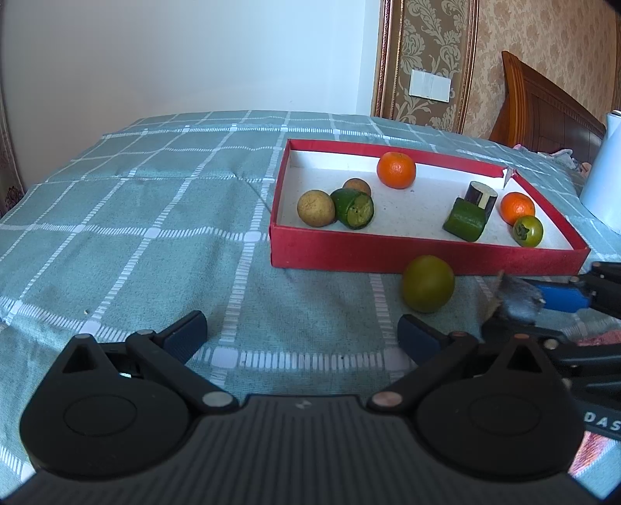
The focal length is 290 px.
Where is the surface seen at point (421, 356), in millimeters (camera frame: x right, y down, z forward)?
(51, 47, 110)

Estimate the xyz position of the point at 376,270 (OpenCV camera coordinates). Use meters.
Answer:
(0.050, 0.017, 0.191)

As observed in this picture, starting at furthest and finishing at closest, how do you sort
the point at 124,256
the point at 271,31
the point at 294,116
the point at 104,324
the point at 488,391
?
the point at 271,31, the point at 294,116, the point at 124,256, the point at 104,324, the point at 488,391

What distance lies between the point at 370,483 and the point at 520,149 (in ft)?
4.035

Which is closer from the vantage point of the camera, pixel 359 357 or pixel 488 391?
pixel 488 391

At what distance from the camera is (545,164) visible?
0.566 m

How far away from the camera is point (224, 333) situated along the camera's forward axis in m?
0.149

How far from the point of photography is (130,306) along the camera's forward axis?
0.156 meters

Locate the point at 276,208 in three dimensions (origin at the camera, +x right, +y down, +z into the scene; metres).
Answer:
(-0.018, -0.026, 0.200)

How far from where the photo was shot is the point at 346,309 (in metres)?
0.168

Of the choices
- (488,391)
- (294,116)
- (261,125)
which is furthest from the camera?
(294,116)

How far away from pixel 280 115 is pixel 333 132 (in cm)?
15.7

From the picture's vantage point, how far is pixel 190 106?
28.62 inches

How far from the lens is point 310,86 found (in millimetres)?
782

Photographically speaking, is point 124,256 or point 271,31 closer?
point 124,256

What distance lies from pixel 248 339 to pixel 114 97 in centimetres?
86.2

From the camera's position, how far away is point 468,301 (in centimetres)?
17.4

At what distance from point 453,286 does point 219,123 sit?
0.504m

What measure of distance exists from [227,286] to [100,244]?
12.8 centimetres

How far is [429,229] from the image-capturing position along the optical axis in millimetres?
240

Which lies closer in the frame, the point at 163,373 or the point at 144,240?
the point at 163,373

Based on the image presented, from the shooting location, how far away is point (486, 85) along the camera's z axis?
0.860 metres

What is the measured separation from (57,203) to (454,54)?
1.107 m
